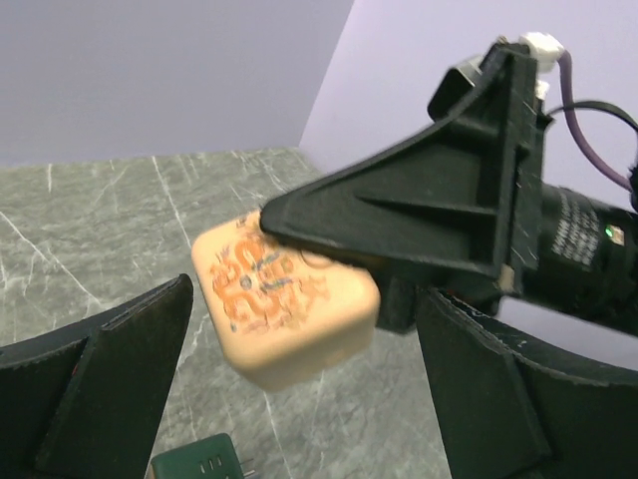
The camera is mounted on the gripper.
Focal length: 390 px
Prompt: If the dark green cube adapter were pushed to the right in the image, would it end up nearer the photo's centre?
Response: yes

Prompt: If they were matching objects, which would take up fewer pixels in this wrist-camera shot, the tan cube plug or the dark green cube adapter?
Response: the dark green cube adapter

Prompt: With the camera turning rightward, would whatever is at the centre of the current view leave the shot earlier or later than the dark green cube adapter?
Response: later

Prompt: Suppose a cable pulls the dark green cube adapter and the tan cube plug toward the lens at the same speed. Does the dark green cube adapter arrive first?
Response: no

